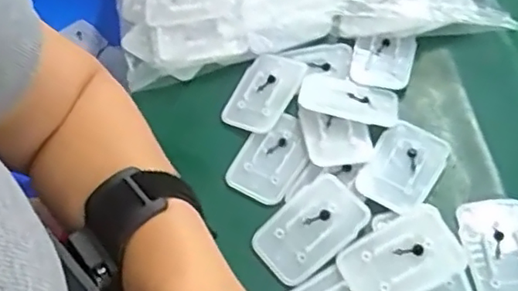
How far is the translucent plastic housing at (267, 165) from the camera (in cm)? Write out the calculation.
Opposite edges: (295, 117), (243, 195)
Actual span ≈ 6.4 cm
Span in pixels = √((295 - 243)² + (195 - 117)²) = 94 px
Focal length ≈ 600 px
Depth = focal length × actual span / span in pixels = 600 × 6.4 / 94 = 40.9 cm
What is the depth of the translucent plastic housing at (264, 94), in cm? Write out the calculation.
Opposite edges: (286, 56), (243, 130)
Actual span ≈ 6.3 cm
Span in pixels = √((286 - 243)² + (130 - 56)²) = 86 px
Depth = focal length × actual span / span in pixels = 600 × 6.3 / 86 = 44.0 cm
